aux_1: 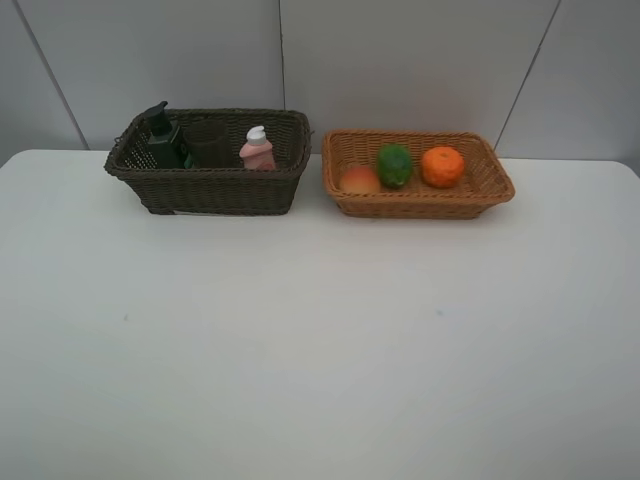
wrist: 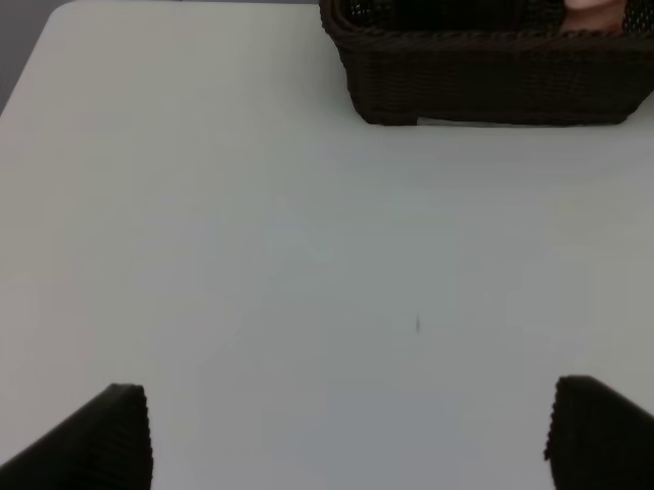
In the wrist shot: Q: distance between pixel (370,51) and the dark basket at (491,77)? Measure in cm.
9.7

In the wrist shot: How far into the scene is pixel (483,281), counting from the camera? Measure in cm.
44.3

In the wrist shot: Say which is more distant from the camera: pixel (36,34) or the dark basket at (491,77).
pixel (36,34)

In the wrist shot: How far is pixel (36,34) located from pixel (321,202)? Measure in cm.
37.8

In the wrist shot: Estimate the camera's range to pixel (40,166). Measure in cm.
49.2

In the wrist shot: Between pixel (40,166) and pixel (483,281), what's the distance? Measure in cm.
35.2

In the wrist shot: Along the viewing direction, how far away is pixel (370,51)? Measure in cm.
44.6

